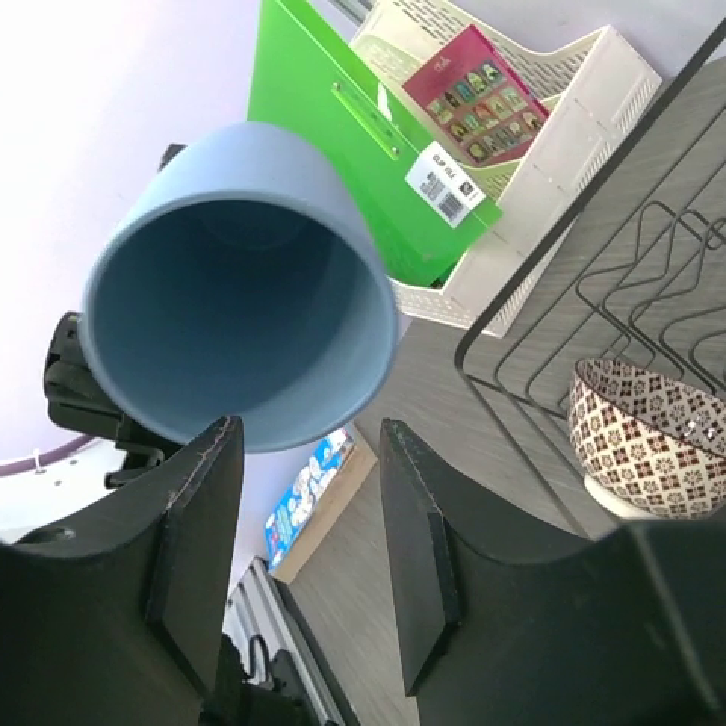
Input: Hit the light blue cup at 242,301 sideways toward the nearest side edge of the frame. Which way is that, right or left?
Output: Left
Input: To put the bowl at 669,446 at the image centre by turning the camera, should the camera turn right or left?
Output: Right
